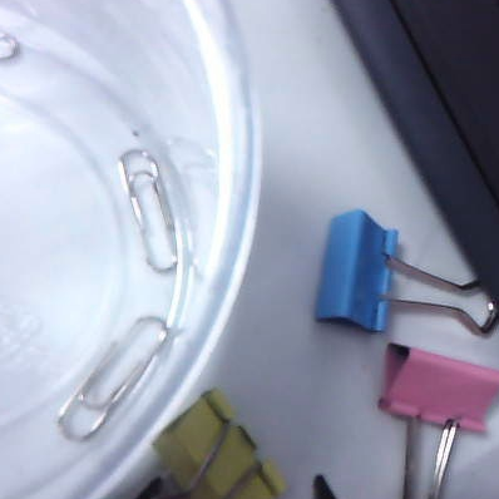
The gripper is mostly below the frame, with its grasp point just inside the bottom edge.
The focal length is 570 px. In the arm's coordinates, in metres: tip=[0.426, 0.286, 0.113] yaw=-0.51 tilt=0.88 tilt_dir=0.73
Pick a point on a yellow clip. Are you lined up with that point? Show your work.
Yellow clip: pixel (218, 467)
Going straight down, the gripper lands at: (220, 475)
Error right in the picture ≈ 0.000 m
Error up in the picture ≈ 0.002 m
Picture right, in the arm's axes = (cos(yaw), sin(yaw)) = (cos(-0.51), sin(-0.51)) = (0.873, -0.488)
Picture up, in the arm's axes = (-sin(yaw), cos(yaw)) = (0.488, 0.873)
Move = error right × picture right + error up × picture up = 0.000 × (0.873, -0.488) + 0.002 × (0.488, 0.873) = (0.001, 0.002) m
Target = tip + move = (0.426, 0.286) + (0.001, 0.002) = (0.427, 0.288) m
Length of the move = √(0.001² + 0.002²) = 0.002 m
Lined up (within 0.02 m)? 0.002 < 0.02, so yes
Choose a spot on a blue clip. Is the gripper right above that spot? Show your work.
Blue clip: pixel (356, 285)
Going straight down, the gripper lands at: (220, 475)
Error right in the picture ≈ 0.028 m
Error up in the picture ≈ 0.040 m
Picture right, in the arm's axes = (cos(yaw), sin(yaw)) = (cos(-0.51), sin(-0.51)) = (0.873, -0.488)
Picture up, in the arm's axes = (-sin(yaw), cos(yaw)) = (0.488, 0.873)
Move = error right × picture right + error up × picture up = 0.028 × (0.873, -0.488) + 0.040 × (0.488, 0.873) = (0.044, 0.021) m
Target = tip + move = (0.426, 0.286) + (0.044, 0.021) = (0.470, 0.307) m
Length of the move = √(0.044² + 0.021²) = 0.049 m
Lined up (within 0.02 m)? 0.049 ≥ 0.02, so no
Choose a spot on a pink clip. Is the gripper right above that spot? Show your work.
Pink clip: pixel (441, 391)
Going straight down, the gripper lands at: (220, 475)
Error right in the picture ≈ 0.051 m
Error up in the picture ≈ 0.017 m
Picture right, in the arm's axes = (cos(yaw), sin(yaw)) = (cos(-0.51), sin(-0.51)) = (0.873, -0.488)
Picture up, in the arm's axes = (-sin(yaw), cos(yaw)) = (0.488, 0.873)
Move = error right × picture right + error up × picture up = 0.051 × (0.873, -0.488) + 0.017 × (0.488, 0.873) = (0.053, -0.010) m
Target = tip + move = (0.426, 0.286) + (0.053, -0.010) = (0.479, 0.276) m
Length of the move = √(0.053² + (-0.010)²) = 0.054 m
Lined up (within 0.02 m)? 0.054 ≥ 0.02, so no
